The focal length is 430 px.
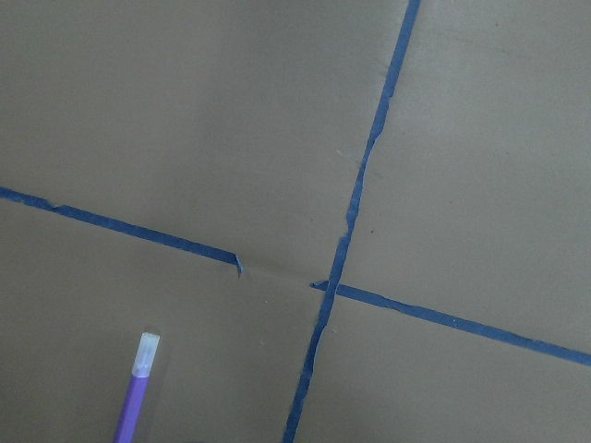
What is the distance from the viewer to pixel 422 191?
0.38 metres

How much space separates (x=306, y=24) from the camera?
15.34 inches

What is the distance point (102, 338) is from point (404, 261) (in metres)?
0.28

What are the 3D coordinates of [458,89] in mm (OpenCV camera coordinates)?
(145, -117, 382)

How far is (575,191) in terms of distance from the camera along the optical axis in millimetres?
375

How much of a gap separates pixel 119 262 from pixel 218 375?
0.14 meters

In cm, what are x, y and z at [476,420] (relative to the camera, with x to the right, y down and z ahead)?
(15.7, 17.4, 37.0)

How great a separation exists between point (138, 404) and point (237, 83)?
30.1cm

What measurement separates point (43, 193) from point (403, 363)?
0.36m

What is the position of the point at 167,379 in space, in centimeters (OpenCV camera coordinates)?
(-11.6, 14.3, 38.2)

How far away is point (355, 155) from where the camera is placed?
384 mm

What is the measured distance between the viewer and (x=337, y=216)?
382mm

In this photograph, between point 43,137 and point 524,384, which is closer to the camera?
point 524,384

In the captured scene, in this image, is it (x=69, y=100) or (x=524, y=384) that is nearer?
(x=524, y=384)

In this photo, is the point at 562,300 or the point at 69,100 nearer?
the point at 562,300

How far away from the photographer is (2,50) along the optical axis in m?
0.40

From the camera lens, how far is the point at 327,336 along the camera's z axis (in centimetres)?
37.8

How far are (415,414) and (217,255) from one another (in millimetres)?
223

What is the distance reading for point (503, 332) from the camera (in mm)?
372

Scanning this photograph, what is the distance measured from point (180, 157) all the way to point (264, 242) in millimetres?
109

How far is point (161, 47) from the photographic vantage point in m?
0.39
